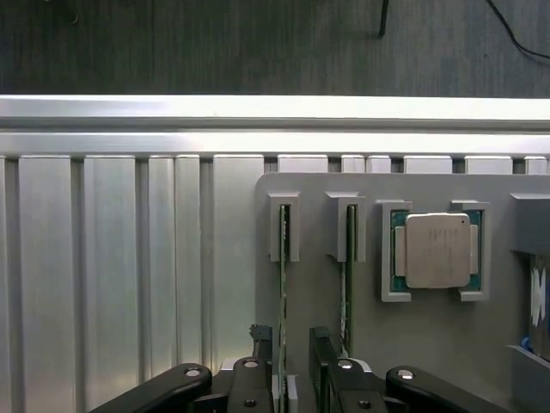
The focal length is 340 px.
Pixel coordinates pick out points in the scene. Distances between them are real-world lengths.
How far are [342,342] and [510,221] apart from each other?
0.424 ft

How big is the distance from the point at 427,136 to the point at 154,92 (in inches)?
38.39

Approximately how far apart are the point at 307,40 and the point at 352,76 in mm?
178

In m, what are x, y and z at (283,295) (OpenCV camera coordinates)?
(0.005, 0.046, 0.184)

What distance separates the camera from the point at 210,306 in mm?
211

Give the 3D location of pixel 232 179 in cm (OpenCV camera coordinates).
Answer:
(-2.6, -1.9, 20.9)

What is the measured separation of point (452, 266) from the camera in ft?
0.634

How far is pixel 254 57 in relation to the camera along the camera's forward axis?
103.2cm

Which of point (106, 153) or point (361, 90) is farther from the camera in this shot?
point (361, 90)

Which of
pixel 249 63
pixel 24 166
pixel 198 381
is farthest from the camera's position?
pixel 249 63

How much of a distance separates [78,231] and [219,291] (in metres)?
0.095

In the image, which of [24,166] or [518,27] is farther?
[518,27]

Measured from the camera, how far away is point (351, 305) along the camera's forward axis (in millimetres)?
182

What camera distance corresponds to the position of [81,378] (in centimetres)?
21.0

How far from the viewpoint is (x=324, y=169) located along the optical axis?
210mm

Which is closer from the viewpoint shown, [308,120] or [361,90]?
[308,120]

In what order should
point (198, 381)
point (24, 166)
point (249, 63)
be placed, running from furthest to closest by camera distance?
point (249, 63) → point (24, 166) → point (198, 381)

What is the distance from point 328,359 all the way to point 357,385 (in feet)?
0.072

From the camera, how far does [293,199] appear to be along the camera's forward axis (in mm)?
182

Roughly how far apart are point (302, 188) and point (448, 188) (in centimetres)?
9.0

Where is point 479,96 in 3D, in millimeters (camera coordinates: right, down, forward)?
(660, -365, 1075)

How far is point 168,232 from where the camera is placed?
0.210 metres

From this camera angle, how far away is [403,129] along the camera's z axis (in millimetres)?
217
